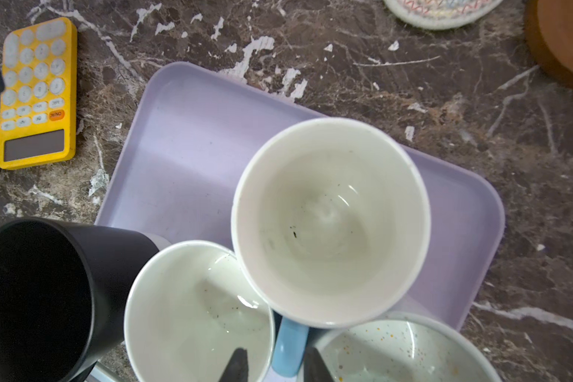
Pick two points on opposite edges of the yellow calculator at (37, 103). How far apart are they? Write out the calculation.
Real span ~ 13.8 cm
Edge pixels: (36, 165), (40, 23)
Apparent span = sqrt((40 - 36)**2 + (165 - 23)**2) = 142 px
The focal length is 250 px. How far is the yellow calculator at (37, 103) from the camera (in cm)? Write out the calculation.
Depth = focal length * real span / apparent span = 250 * 13.8 / 142 = 24.3 cm
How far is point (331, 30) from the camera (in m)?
0.21
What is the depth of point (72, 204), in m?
0.26
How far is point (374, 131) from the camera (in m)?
0.10
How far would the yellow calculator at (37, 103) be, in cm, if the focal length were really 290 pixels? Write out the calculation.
Depth = focal length * real span / apparent span = 290 * 13.8 / 142 = 28.2 cm
